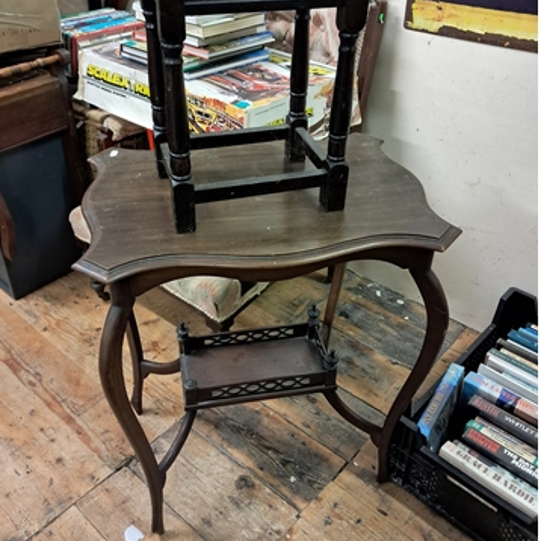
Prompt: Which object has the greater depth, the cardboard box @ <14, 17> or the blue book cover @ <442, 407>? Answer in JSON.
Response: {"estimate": "cardboard box"}

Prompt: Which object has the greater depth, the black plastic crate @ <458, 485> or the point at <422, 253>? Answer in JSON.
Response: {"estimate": "black plastic crate @ <458, 485>"}

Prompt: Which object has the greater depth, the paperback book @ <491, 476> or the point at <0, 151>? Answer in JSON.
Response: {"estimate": "point at <0, 151>"}

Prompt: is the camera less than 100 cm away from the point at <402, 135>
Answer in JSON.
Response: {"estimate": false}

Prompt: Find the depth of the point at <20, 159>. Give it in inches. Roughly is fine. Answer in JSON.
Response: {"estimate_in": 85}

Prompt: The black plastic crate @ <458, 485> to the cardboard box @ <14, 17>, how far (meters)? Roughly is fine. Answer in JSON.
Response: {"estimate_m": 1.53}

